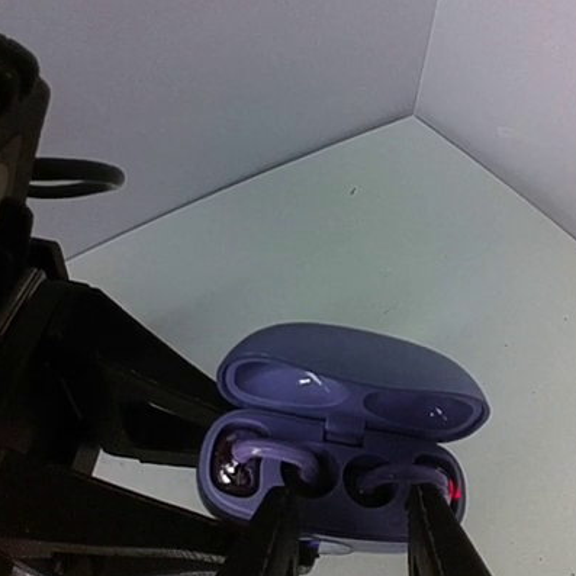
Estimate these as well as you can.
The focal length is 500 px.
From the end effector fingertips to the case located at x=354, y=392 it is 2.6 centimetres.
